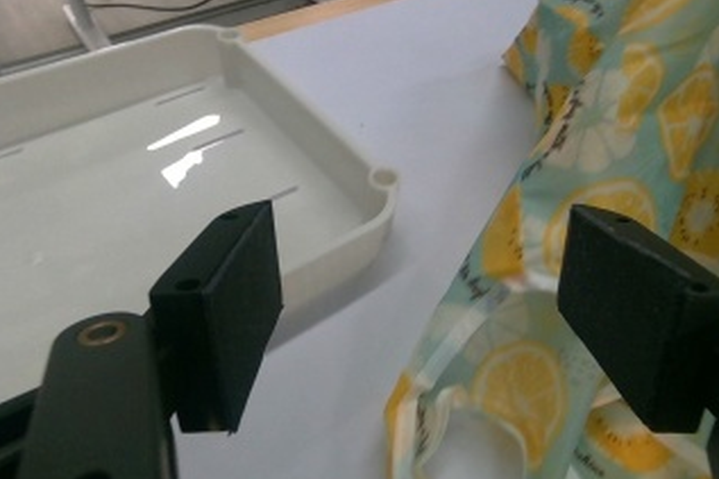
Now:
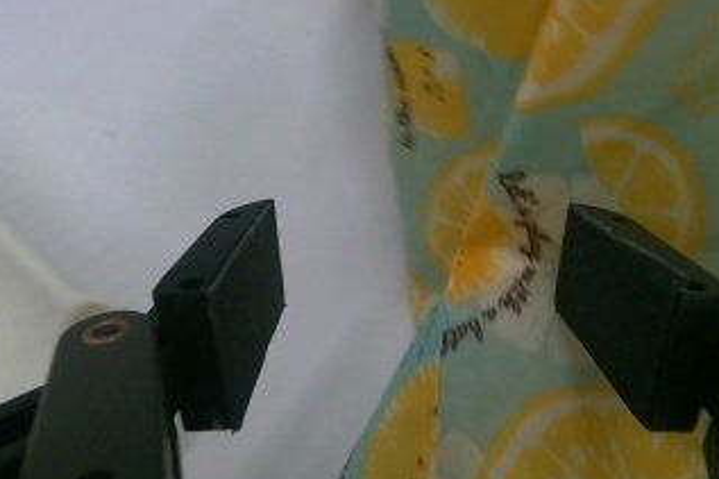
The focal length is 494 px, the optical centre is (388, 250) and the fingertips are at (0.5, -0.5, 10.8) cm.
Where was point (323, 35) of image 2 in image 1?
[488, 100]
